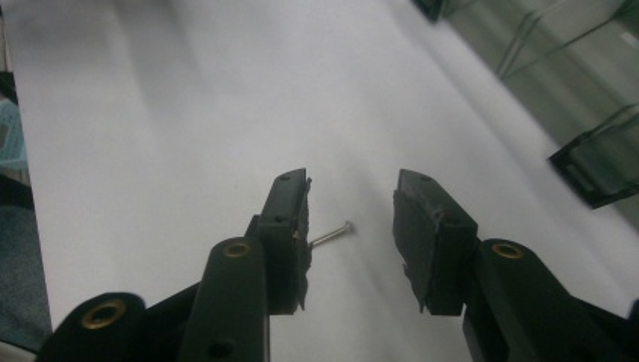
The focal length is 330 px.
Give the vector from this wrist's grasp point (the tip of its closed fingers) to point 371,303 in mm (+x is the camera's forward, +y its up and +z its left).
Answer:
(31, -47, -14)

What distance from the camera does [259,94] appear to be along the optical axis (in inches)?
7.43

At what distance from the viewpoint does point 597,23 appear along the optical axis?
0.158 metres

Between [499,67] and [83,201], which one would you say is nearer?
[499,67]

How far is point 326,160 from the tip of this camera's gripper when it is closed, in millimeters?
58

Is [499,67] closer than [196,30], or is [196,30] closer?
[499,67]

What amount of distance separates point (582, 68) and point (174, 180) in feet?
0.622

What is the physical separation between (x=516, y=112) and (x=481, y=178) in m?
0.038

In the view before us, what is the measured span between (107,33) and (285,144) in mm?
165

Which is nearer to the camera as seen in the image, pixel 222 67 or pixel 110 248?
pixel 110 248

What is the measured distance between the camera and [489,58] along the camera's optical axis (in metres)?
0.161

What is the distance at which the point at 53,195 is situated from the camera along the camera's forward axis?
0.636 ft

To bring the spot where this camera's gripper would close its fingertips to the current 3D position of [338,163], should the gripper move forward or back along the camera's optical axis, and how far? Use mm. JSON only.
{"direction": "forward", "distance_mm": 54}

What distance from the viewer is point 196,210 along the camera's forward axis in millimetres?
173

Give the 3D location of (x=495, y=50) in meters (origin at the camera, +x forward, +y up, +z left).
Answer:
(0.153, 0.061, -0.083)

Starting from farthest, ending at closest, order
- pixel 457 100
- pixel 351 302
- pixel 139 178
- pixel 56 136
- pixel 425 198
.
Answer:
1. pixel 56 136
2. pixel 139 178
3. pixel 457 100
4. pixel 351 302
5. pixel 425 198

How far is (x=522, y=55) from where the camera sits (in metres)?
0.138

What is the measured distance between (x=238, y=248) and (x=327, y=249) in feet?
0.283

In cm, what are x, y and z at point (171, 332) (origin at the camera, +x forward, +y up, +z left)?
(6.1, -2.8, 2.8)

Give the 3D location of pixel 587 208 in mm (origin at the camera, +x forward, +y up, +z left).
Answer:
(138, -12, -114)

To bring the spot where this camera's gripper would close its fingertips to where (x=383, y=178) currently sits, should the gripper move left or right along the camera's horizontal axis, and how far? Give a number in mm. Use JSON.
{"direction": "right", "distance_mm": 22}

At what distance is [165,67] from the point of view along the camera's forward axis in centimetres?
20.9

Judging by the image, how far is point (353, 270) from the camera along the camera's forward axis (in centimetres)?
14.9

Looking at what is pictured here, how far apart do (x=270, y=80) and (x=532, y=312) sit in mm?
171

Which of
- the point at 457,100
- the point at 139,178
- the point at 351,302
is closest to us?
the point at 351,302

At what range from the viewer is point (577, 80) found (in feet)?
0.384

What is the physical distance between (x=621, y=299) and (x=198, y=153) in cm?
20.3
